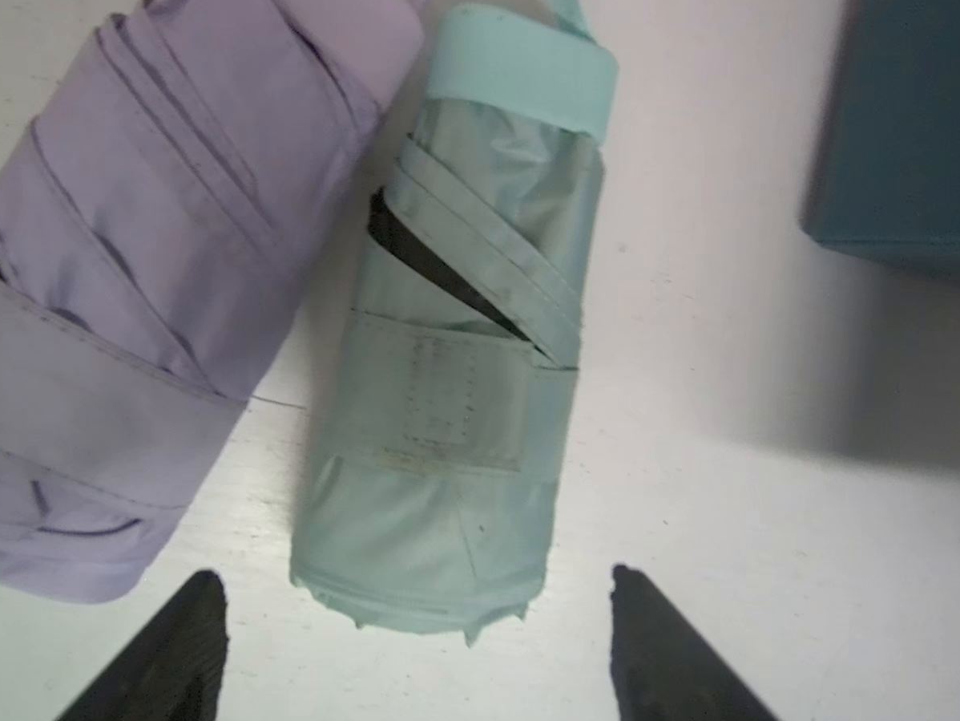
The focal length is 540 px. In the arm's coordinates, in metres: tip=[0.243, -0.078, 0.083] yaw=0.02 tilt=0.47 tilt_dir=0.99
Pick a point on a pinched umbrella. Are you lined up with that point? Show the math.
Pinched umbrella: pixel (441, 441)
Where the gripper would land: (384, 496)
Offset right in the picture ≈ 0.015 m
Offset up in the picture ≈ 0.012 m
Picture right, in the arm's axes = (cos(yaw), sin(yaw)) = (cos(0.02), sin(0.02)) = (1.000, 0.020)
Picture up, in the arm's axes = (-sin(yaw), cos(yaw)) = (-0.020, 1.000)
Move = offset right × picture right + offset up × picture up = 0.015 × (1.000, 0.020) + 0.012 × (-0.020, 1.000) = (0.015, 0.012) m
Goal = tip + move = (0.243, -0.078) + (0.015, 0.012) = (0.258, -0.066) m
Distance to move = √(0.015² + 0.012²) = 0.019 m
Lined up (within 0.02 m)? 0.019 < 0.02, so yes
